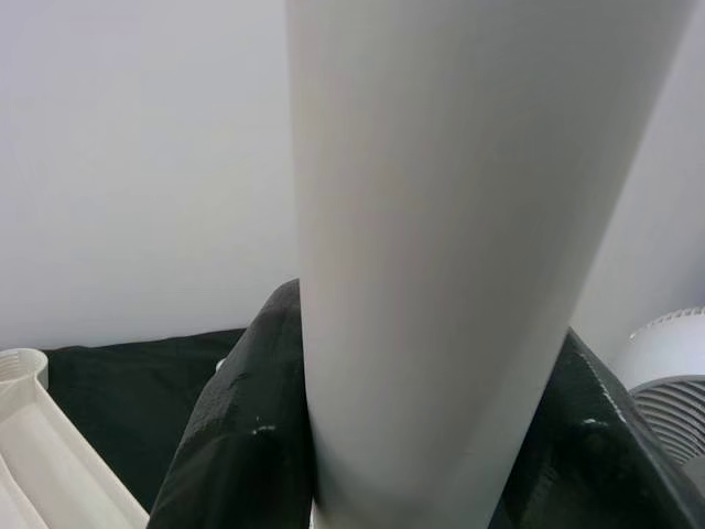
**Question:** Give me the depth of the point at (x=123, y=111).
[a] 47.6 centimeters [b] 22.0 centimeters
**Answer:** [a] 47.6 centimeters

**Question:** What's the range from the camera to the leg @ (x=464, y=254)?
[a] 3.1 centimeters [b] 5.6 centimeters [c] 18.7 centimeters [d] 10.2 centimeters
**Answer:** [b] 5.6 centimeters

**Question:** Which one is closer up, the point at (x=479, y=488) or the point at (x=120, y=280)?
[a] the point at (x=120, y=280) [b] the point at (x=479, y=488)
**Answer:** [b] the point at (x=479, y=488)

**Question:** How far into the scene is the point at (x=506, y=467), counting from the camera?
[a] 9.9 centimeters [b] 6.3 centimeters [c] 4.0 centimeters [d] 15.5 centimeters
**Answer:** [b] 6.3 centimeters

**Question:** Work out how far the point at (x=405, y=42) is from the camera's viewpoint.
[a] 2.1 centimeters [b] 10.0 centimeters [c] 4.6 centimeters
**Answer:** [c] 4.6 centimeters

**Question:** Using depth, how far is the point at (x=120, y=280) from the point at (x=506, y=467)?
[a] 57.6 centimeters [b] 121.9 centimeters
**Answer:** [a] 57.6 centimeters

